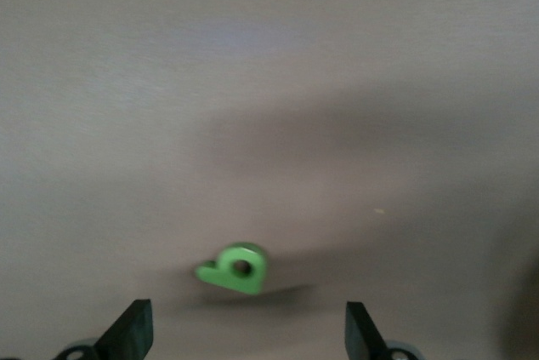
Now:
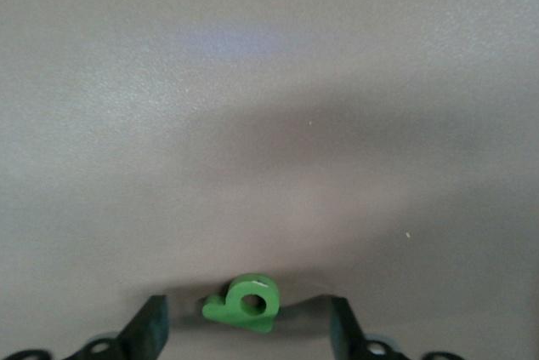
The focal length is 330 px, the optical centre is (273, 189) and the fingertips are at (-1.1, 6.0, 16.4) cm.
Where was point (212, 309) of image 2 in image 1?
[205, 271]
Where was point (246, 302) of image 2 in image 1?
[235, 266]
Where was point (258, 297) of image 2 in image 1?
[246, 262]
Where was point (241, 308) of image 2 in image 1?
[230, 272]
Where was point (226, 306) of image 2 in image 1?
[216, 270]
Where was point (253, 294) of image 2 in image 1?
[242, 260]
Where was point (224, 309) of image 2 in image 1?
[215, 272]
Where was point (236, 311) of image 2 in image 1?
[225, 274]
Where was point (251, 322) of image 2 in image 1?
[239, 284]
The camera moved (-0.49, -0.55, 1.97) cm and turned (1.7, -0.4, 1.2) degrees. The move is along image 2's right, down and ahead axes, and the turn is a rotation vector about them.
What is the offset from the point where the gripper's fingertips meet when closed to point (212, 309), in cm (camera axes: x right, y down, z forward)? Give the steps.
Same point in image 1: (205, 271)
Lens distortion: small
Without the rotation = (205, 271) rotated by (-1.7, 0.4, -1.2) degrees = (209, 283)
Parallax in y = 283 − 309 = -26 px
Pixels from centre = 283 − 189 = 94 px
Depth = (focal length × move down − pixels from centre × move ahead) / parallax = (330 × (-0.55) − 94 × 1.97) / (-26) = (-181.5 − 185.18) / (-26) = -366.68 / (-26) = 14.1 cm
Right of the camera = (x − centre x) × depth / focal length = (212 − 273) × 14.1 / 330 = -2.6 cm
Down from the camera = (y − centre y) × depth / focal length = (309 − 189) × 14.1 / 330 = 5.1 cm
From the fingertips = (right, down, depth) − fingertips = (-2.6, 5.1, 14.1) − (-1.1, 6.0, 16.4) = (-1.5, -0.9, -2.3) cm
Between the fingers? maybe
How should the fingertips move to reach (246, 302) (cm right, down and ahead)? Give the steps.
Same point in image 1: (235, 266)
Lens distortion: small
Without the rotation = (235, 266) rotated by (-1.7, 0.4, -1.2) degrees = (239, 277)
Parallax in y = 277 − 302 = -25 px
Pixels from centre = 277 − 189 = 88 px
Depth = (focal length × move down − pixels from centre × move ahead) / parallax = (330 × (-0.55) − 88 × 1.97) / (-25) = (-181.5 − 173.36) / (-25) = -354.86 / (-25) = 14.2 cm
Right of the camera = (x − centre x) × depth / focal length = (246 − 273) × 14.2 / 330 = -1.2 cm
Down from the camera = (y − centre y) × depth / focal length = (302 − 189) × 14.2 / 330 = 4.9 cm
From the fingertips = (right, down, depth) − fingertips = (-1.2, 4.9, 14.2) − (-1.1, 6.0, 16.4) = (-0.1, -1.1, -2.2) cm
Between the fingers? maybe
